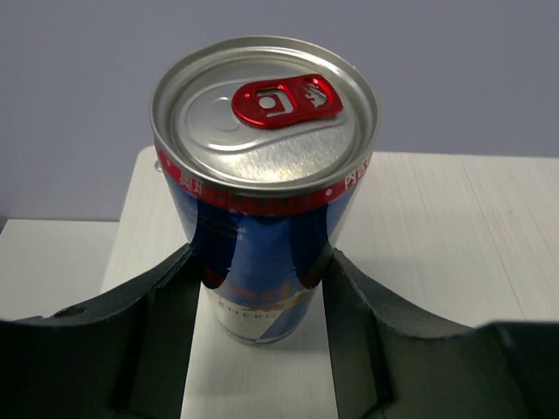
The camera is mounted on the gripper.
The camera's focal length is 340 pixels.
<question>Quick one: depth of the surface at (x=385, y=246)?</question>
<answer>About 21.2 centimetres from the camera.</answer>
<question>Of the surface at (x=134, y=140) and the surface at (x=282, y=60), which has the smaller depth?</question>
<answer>The surface at (x=282, y=60).</answer>
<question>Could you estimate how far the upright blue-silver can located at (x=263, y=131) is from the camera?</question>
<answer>8.1 centimetres or so.</answer>
